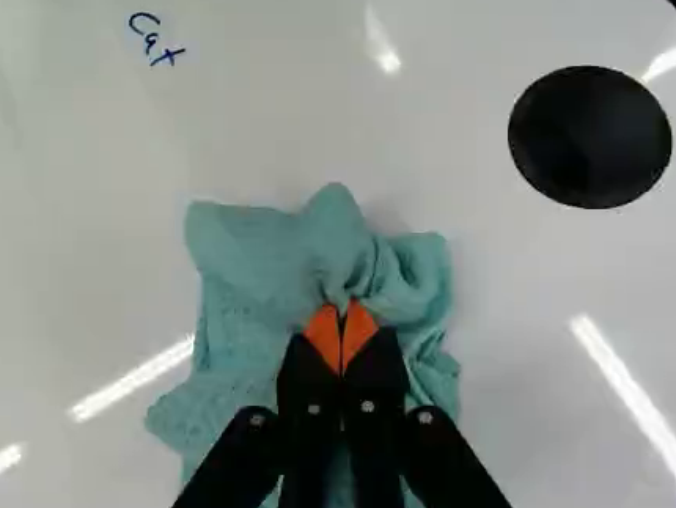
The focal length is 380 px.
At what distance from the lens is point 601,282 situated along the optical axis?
0.657 feet

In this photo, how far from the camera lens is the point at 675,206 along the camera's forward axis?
203mm

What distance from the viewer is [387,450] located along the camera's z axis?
0.111 metres

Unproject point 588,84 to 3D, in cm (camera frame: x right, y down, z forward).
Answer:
(15.0, -10.1, 22.3)

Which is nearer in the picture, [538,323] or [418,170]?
[538,323]

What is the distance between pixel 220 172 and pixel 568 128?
0.702ft

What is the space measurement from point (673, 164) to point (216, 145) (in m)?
0.273

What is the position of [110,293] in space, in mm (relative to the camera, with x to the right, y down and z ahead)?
(-145, 25, 238)

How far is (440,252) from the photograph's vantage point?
0.195 meters

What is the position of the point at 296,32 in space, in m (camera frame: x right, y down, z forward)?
(-0.029, -0.152, 0.258)

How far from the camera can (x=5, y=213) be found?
259 millimetres

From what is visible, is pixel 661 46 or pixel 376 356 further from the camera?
pixel 661 46

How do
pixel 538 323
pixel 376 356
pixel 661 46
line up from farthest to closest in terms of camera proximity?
pixel 661 46 → pixel 538 323 → pixel 376 356

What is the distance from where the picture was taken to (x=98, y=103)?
26.7cm

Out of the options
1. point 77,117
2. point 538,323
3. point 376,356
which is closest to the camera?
point 376,356

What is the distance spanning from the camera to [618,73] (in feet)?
0.728

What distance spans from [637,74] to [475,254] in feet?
0.482

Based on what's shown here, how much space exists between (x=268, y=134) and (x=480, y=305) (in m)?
0.169

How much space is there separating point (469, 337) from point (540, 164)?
0.109 meters

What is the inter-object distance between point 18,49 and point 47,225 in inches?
5.99

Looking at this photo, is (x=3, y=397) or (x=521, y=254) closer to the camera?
(x=521, y=254)

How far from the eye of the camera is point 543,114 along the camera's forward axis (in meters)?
0.223

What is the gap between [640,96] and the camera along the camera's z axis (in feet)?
0.712
